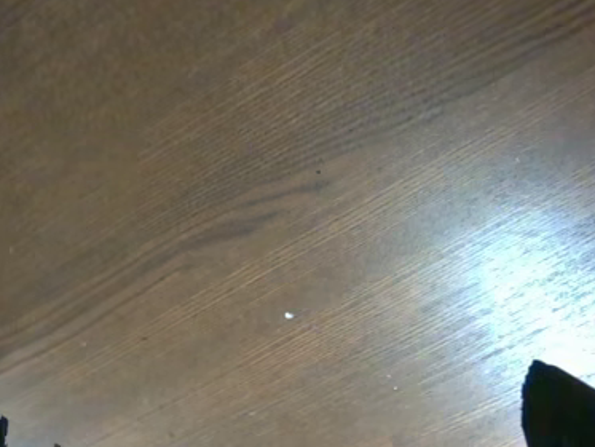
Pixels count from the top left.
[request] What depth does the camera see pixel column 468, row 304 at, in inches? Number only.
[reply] 13.2
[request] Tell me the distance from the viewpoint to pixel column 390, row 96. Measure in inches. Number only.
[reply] 11.7
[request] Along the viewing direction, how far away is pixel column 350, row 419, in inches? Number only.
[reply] 13.7
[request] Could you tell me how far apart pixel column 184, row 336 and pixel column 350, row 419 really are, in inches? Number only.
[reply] 4.8
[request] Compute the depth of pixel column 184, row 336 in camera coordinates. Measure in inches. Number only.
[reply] 12.7
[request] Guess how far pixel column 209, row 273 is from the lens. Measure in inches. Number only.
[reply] 12.3
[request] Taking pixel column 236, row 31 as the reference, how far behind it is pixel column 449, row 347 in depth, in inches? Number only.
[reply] 2.4
